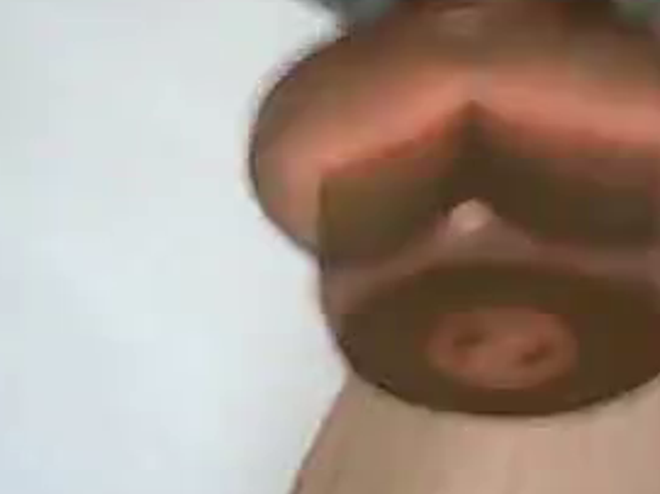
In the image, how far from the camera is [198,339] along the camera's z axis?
0.755 feet

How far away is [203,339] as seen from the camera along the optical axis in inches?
9.05

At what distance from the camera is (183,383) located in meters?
0.234

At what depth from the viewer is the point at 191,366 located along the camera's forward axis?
232 millimetres

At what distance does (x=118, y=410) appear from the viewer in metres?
0.240

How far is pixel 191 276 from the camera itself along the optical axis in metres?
0.225

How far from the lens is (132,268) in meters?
0.228

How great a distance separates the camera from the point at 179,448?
23.9 cm
